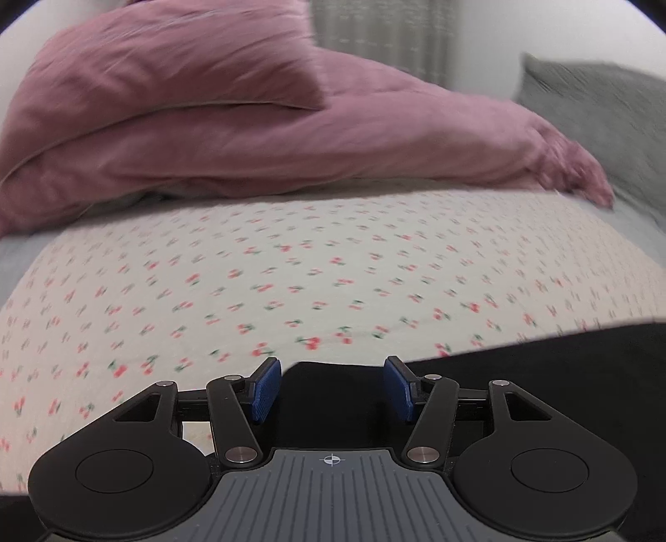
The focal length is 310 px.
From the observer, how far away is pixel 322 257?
323mm

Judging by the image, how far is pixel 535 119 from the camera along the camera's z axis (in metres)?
0.66

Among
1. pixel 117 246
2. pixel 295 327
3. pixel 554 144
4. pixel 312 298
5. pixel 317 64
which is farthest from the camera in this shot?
pixel 554 144

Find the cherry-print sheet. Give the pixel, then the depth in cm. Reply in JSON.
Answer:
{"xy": [291, 271], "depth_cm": 29.9}

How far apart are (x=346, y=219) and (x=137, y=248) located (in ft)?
0.89

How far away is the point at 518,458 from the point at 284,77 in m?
0.48

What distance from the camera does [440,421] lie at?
7.3cm

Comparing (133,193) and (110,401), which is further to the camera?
(133,193)

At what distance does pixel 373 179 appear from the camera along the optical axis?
512mm

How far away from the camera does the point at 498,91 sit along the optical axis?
152.1 centimetres

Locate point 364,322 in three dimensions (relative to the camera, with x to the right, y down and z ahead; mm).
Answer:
(25, 27, 247)

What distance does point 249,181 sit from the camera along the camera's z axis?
1.445 ft

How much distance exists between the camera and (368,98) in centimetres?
47.3

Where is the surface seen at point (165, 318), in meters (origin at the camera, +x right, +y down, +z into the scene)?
(-0.141, 0.026, 0.233)

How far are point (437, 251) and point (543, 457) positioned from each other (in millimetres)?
323

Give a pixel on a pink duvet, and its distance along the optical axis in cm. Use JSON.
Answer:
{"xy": [249, 138], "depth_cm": 39.6}

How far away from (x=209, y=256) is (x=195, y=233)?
2.45 inches

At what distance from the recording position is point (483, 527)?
3.7 cm

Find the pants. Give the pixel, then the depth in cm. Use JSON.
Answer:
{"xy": [541, 367], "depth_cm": 17.9}

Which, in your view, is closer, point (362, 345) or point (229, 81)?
point (362, 345)
